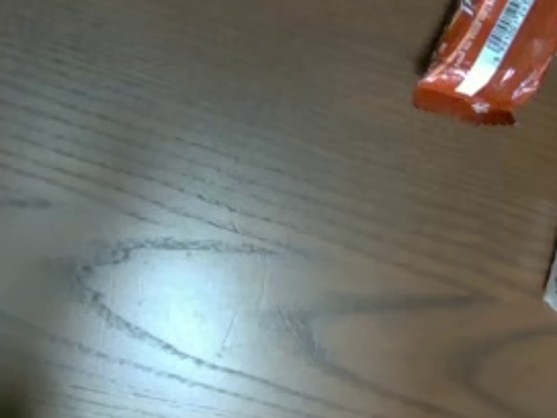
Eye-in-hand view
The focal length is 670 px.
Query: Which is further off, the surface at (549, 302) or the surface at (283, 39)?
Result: the surface at (549, 302)
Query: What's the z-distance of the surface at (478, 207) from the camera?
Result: approx. 320 mm
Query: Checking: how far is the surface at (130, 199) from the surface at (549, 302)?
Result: approx. 213 mm
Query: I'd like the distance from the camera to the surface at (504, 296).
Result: approx. 341 mm
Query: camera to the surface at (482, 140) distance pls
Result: approx. 307 mm
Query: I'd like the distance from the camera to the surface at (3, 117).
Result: approx. 289 mm
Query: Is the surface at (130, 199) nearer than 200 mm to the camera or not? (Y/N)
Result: N
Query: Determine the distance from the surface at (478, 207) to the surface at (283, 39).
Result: approx. 125 mm
